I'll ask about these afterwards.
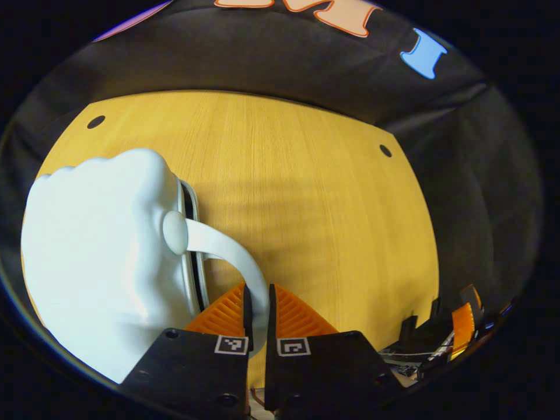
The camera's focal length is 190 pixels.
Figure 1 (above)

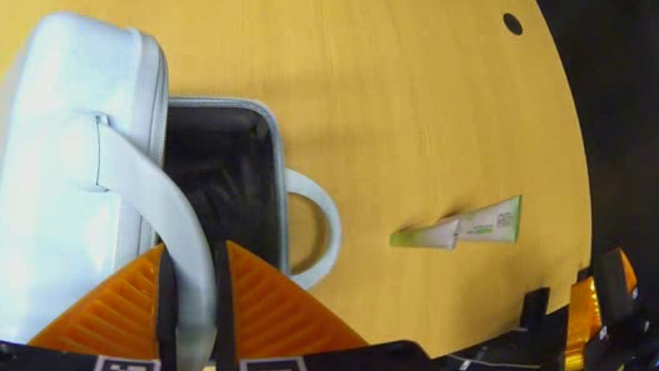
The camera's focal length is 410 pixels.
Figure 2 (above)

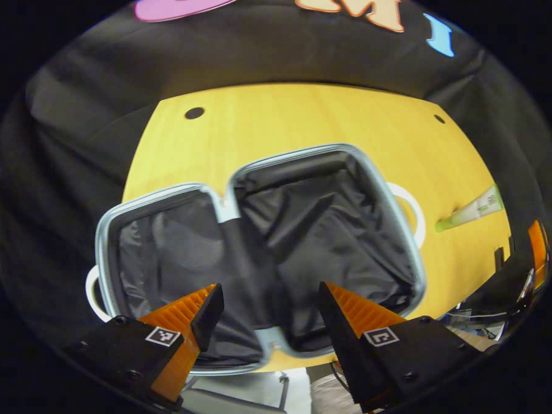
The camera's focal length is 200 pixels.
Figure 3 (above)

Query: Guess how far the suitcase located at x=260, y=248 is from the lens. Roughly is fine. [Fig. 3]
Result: The camera is 25 centimetres from the suitcase located at x=260, y=248.
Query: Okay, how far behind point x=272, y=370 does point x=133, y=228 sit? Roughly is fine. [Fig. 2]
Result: Approximately 4 centimetres.
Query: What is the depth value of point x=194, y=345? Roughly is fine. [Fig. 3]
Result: It's roughly 7 centimetres from the lens.
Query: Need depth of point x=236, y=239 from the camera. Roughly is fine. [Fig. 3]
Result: Its depth is about 23 centimetres.
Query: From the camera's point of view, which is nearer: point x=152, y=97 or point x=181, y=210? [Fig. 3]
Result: Point x=181, y=210, it seems.
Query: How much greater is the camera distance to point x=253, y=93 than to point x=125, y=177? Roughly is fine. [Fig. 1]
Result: 31 centimetres farther.
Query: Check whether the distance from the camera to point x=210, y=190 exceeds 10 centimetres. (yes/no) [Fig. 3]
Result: Yes
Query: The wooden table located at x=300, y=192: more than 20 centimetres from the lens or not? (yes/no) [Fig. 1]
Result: Yes
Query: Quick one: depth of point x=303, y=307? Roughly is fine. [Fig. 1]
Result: Its depth is about 11 centimetres.
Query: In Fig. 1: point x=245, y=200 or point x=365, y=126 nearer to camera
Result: Going with point x=245, y=200.
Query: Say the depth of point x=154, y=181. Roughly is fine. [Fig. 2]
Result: Around 11 centimetres.
